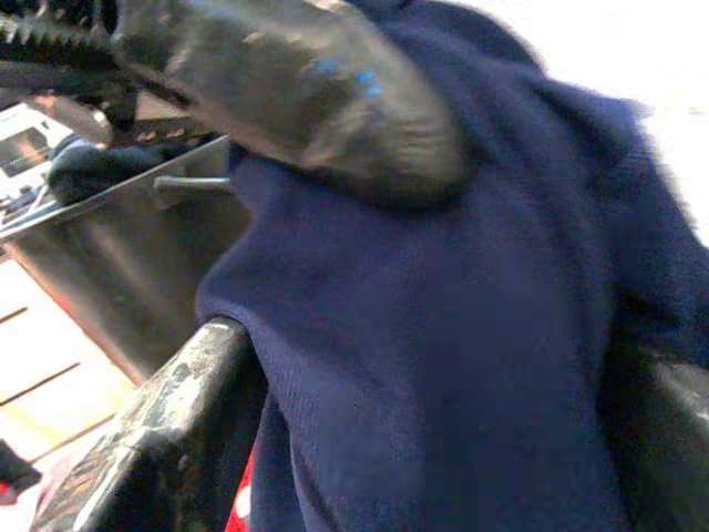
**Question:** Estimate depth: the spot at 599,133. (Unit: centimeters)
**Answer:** Looks like 7.2 centimeters.

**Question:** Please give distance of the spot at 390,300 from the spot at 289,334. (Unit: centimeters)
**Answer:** They're about 1.7 centimeters apart.

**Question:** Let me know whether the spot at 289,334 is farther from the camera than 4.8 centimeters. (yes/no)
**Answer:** Yes

